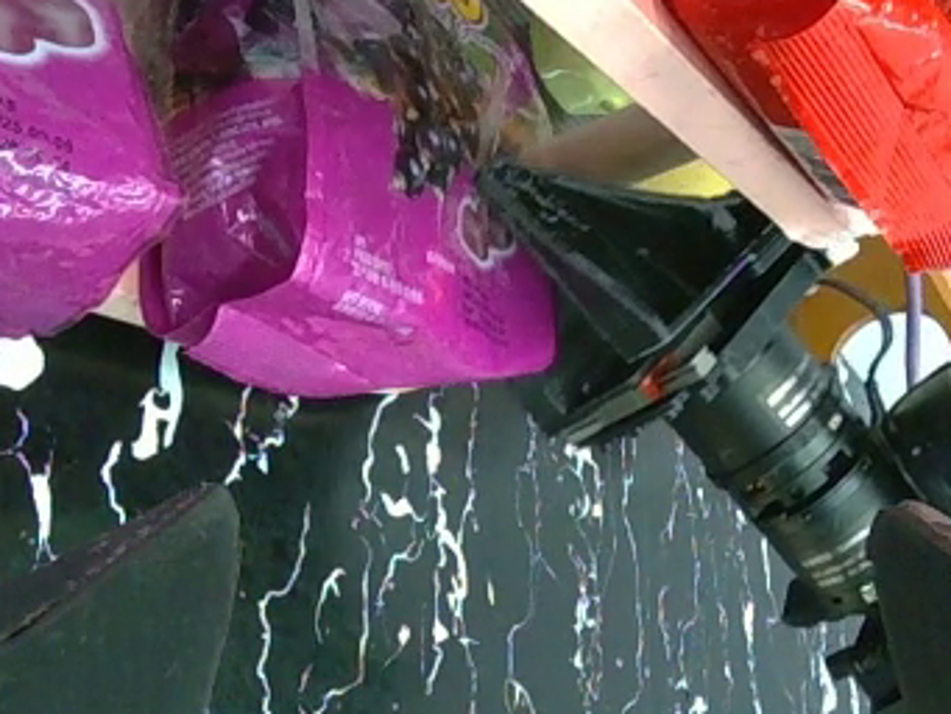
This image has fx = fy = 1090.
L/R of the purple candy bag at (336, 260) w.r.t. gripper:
left
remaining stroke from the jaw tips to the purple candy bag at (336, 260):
12 cm
